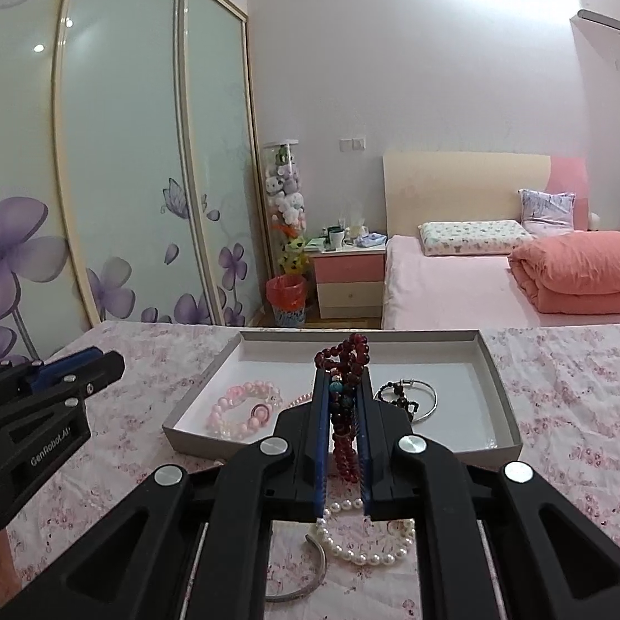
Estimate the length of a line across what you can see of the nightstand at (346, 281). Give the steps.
Actual size ≈ 46.5 cm
Opposite edges: (346, 245), (348, 318)
Apparent size = √((348 - 346)² + (318 - 245)²) = 73 px
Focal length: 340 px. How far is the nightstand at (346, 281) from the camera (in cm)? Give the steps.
Distance = focal length × actual size / apparent size = 340 × 46.5 / 73 = 216.6 cm
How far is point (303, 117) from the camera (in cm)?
214.7
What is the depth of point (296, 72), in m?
2.03
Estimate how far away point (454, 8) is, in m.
1.69
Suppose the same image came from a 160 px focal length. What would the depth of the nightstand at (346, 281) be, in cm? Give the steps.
Distance = focal length × actual size / apparent size = 160 × 46.5 / 73 = 101.9 cm
